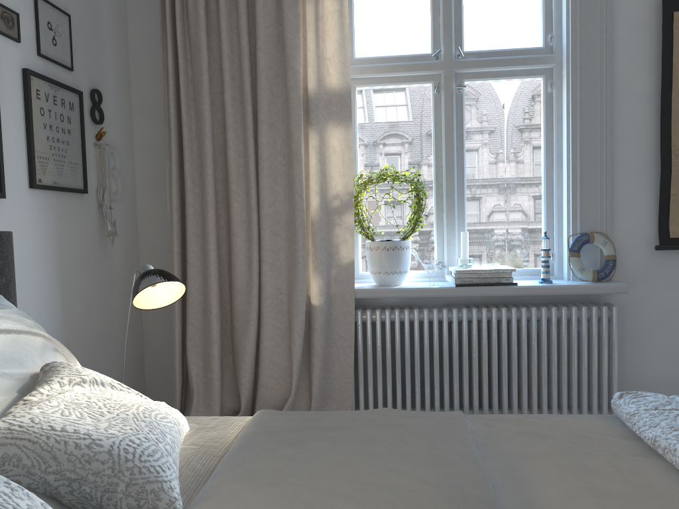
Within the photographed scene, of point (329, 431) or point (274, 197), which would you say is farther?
point (274, 197)

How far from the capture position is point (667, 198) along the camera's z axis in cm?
263

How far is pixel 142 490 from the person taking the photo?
99 centimetres

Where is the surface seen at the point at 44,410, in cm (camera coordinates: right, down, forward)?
(-52, 26, 104)

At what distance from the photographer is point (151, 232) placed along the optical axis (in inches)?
115

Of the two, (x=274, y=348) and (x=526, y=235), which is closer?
(x=274, y=348)

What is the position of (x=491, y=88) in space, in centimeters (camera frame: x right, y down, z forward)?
(73, -85, 282)

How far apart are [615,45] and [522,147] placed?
58 centimetres

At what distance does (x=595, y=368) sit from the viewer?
2600mm

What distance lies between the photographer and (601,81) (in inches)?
104

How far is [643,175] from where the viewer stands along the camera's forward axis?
2665mm

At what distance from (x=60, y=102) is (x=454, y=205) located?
1755 mm

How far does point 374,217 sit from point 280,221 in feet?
1.79

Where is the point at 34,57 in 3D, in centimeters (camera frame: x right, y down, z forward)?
(-110, -75, 212)

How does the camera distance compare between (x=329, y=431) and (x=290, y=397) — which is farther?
(x=290, y=397)

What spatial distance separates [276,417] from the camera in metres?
1.45

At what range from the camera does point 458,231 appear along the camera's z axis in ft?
9.39

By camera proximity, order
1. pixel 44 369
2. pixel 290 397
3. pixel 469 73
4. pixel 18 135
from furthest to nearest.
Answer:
pixel 469 73
pixel 290 397
pixel 18 135
pixel 44 369

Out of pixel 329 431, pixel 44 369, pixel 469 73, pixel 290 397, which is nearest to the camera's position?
pixel 329 431

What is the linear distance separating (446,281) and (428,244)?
203mm

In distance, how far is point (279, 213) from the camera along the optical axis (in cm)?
260

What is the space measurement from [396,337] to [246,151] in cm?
107

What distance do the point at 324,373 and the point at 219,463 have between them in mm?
1441
